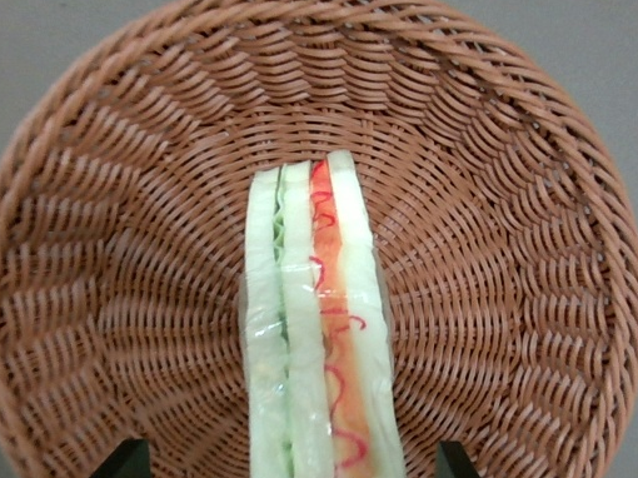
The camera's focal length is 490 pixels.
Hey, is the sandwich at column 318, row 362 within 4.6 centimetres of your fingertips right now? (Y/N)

Y.

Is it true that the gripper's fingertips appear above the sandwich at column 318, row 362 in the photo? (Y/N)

N.

